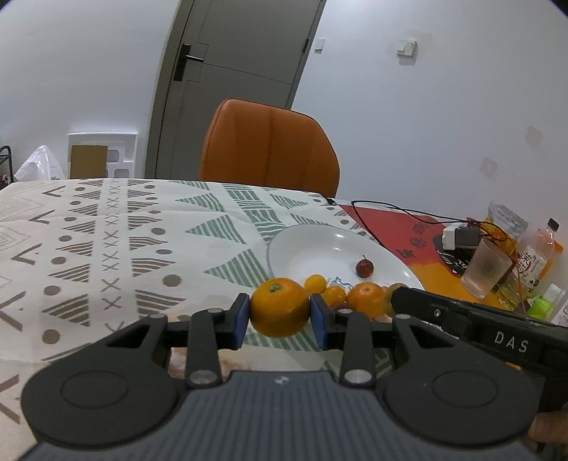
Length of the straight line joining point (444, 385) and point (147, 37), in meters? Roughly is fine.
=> It's about 1.70 m.
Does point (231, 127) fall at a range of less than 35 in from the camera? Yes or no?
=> Yes
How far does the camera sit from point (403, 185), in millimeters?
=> About 960 mm.
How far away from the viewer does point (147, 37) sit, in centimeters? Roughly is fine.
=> About 102 cm.
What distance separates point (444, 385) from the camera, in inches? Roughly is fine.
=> About 2 in from the camera.
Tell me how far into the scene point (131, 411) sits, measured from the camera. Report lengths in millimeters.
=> I'd say 42 mm.
